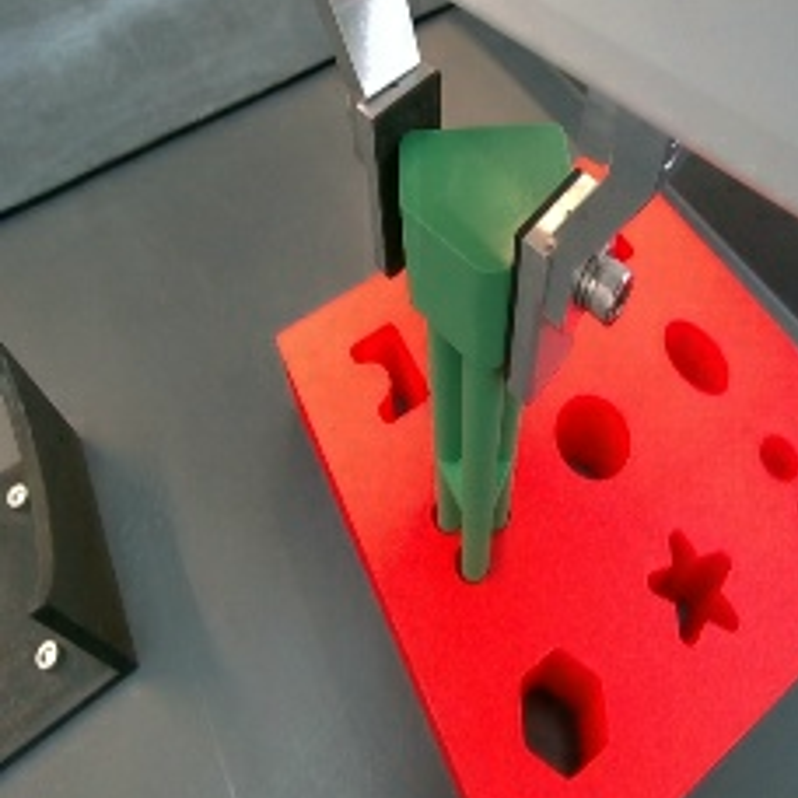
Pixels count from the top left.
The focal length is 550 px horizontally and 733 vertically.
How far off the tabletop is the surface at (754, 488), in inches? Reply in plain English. Measured up from the tabletop, the surface at (754, 488) is at 2.0 in.
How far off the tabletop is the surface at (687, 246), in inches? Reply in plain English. Measured up from the tabletop, the surface at (687, 246) is at 2.0 in.
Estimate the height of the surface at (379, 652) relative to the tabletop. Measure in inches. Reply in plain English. The surface at (379, 652) is 0.0 in above the tabletop.
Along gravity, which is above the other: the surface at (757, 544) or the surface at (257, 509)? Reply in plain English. The one that's higher is the surface at (757, 544).
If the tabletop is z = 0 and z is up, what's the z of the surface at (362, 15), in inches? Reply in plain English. Relative to the tabletop, the height of the surface at (362, 15) is 8.0 in.
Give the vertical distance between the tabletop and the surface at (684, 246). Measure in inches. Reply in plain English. The surface at (684, 246) is 2.0 in above the tabletop.
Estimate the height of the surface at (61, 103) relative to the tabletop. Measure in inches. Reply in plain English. Relative to the tabletop, the height of the surface at (61, 103) is 1.1 in.
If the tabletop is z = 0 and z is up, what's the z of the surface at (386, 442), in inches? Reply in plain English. Measured up from the tabletop, the surface at (386, 442) is at 2.0 in.
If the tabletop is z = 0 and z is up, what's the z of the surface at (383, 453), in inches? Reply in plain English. The surface at (383, 453) is 1.9 in above the tabletop.
